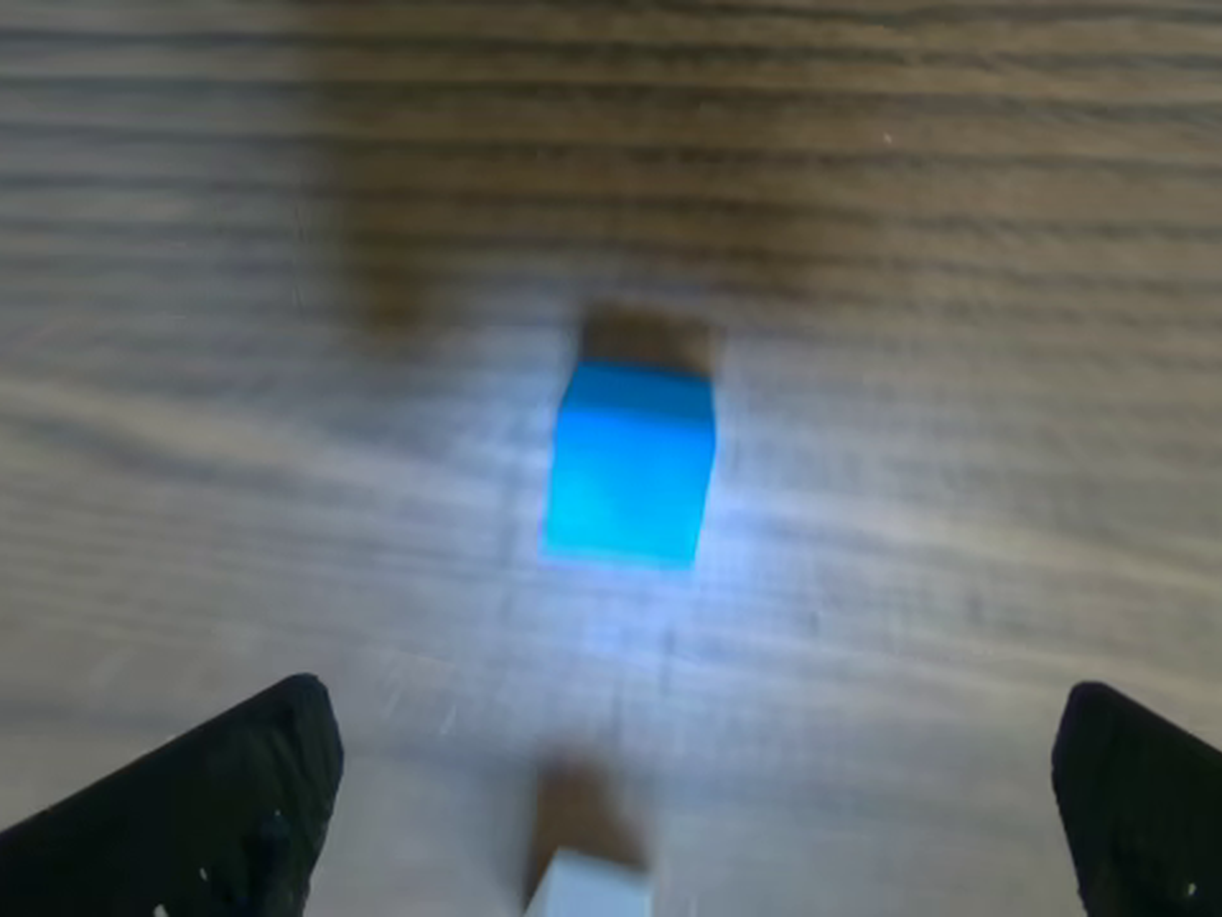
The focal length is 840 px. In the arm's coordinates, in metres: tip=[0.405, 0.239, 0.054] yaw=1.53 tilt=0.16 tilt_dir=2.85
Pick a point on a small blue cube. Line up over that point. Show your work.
Small blue cube: at (632, 459)
Where the gripper would land: (691, 553)
Error right in the picture ~ -0.010 m
Error up in the picture ~ 0.016 m
Picture right, in the arm's axes = (cos(yaw), sin(yaw)) = (cos(1.53), sin(1.53)) = (0.041, 0.999)
Picture up, in the arm's axes = (-sin(yaw), cos(yaw)) = (-0.999, 0.041)
Move = error right * picture right + error up * picture up = -0.010 * (0.041, 0.999) + 0.016 * (-0.999, 0.041) = (-0.016, -0.009) m
Goal = tip + move = (0.405, 0.239) + (-0.016, -0.009) = (0.389, 0.230) m
Length of the move = sqrt((-0.016)**2 + (-0.009)**2) = 0.018 m
Lined up to begin with (within 0.02 m)? 0.018 < 0.02, so yes
